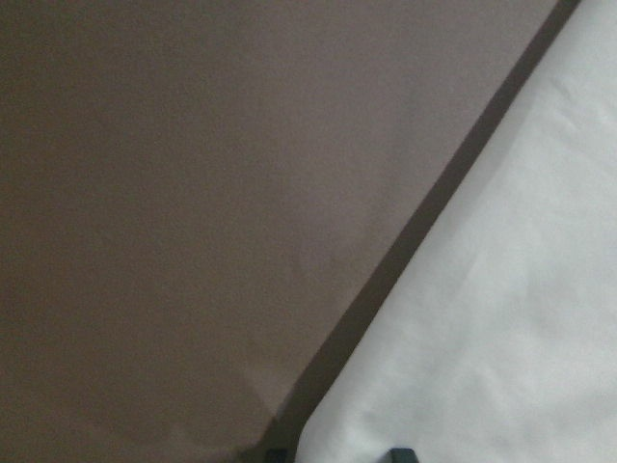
What depth would a depth sensor at the camera report for the point at (x=132, y=107) (centimetres)?
Measured from the camera, the point at (x=132, y=107) is 14.3 centimeters away.

What depth would a depth sensor at the camera report for the point at (x=295, y=65) (centimetres)?
Measured from the camera, the point at (x=295, y=65) is 15.1 centimeters away.

What depth would a depth sensor at the camera report for the point at (x=92, y=245) (centimetres)?
Measured from the camera, the point at (x=92, y=245) is 14.3 centimeters away.

What depth would a depth sensor at the camera report for the point at (x=62, y=104) (centimetres)?
Measured from the camera, the point at (x=62, y=104) is 14.0 centimeters away.

What depth would a depth sensor at the camera report for the point at (x=287, y=396) (centimetres)?
Measured from the camera, the point at (x=287, y=396) is 15.4 centimeters away.

What depth would a depth sensor at the camera report for the point at (x=12, y=73) (centimetres)?
Measured from the camera, the point at (x=12, y=73) is 13.7 centimeters away.

For the log: distance between the point at (x=92, y=245) and the point at (x=12, y=73) (centimetres)?
The actual distance between the point at (x=92, y=245) and the point at (x=12, y=73) is close to 5.8 centimeters.

